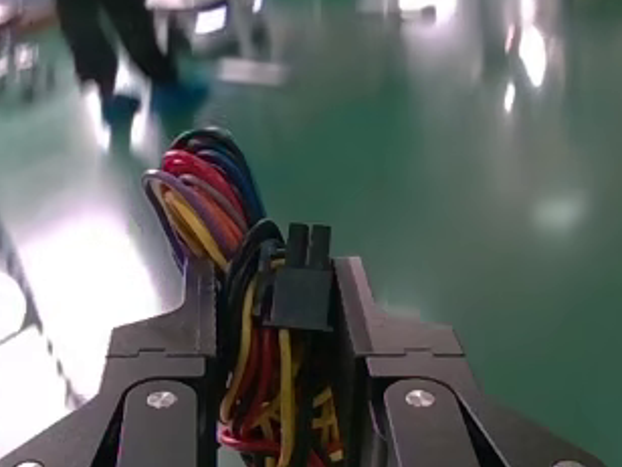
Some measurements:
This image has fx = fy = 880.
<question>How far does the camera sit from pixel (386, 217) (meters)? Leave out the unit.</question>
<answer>2.596</answer>
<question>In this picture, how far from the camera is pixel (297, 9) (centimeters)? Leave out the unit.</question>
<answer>482.8</answer>
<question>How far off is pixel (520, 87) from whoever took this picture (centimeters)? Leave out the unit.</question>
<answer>317.5</answer>
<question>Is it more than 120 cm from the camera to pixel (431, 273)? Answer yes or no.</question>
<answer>Yes</answer>
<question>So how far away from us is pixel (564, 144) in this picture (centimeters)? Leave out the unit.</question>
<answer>272.3</answer>
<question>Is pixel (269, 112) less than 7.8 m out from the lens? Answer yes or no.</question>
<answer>Yes</answer>
